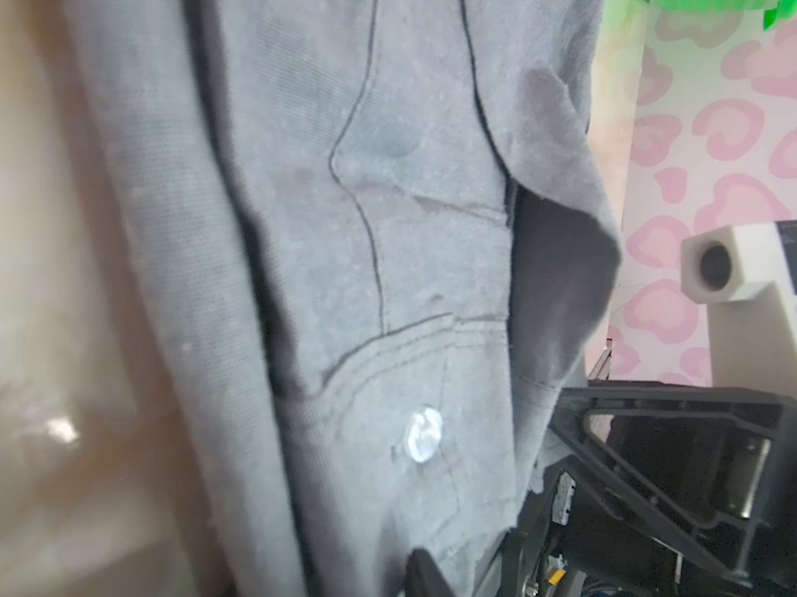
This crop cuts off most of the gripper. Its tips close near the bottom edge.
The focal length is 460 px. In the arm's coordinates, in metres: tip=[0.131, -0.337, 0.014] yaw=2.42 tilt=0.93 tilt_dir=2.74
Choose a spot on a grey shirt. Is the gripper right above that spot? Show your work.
Grey shirt: pixel (335, 63)
Going straight down, the gripper lands at: (330, 579)
Error right in the picture ≈ 0.001 m
Error up in the picture ≈ 0.091 m
Picture right, in the arm's axes = (cos(yaw), sin(yaw)) = (cos(2.42), sin(2.42)) = (-0.751, 0.661)
Picture up, in the arm's axes = (-sin(yaw), cos(yaw)) = (-0.661, -0.751)
Move = error right × picture right + error up × picture up = 0.001 × (-0.751, 0.661) + 0.091 × (-0.661, -0.751) = (-0.061, -0.068) m
Target = tip + move = (0.131, -0.337) + (-0.061, -0.068) = (0.070, -0.405) m
Distance to move = √((-0.061)² + (-0.068)²) = 0.091 m
Lined up (within 0.02 m)? 0.091 ≥ 0.02, so no
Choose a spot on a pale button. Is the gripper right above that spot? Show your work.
Pale button: pixel (422, 440)
Going straight down, the gripper lands at: (330, 579)
Error right in the picture ≈ 0.030 m
Error up in the picture ≈ 0.019 m
Picture right, in the arm's axes = (cos(yaw), sin(yaw)) = (cos(2.42), sin(2.42)) = (-0.751, 0.661)
Picture up, in the arm's axes = (-sin(yaw), cos(yaw)) = (-0.661, -0.751)
Move = error right × picture right + error up × picture up = 0.030 × (-0.751, 0.661) + 0.019 × (-0.661, -0.751) = (-0.035, 0.006) m
Target = tip + move = (0.131, -0.337) + (-0.035, 0.006) = (0.096, -0.331) m
Distance to move = √((-0.035)² + 0.006²) = 0.036 m
Lined up (within 0.02 m)? 0.036 ≥ 0.02, so no
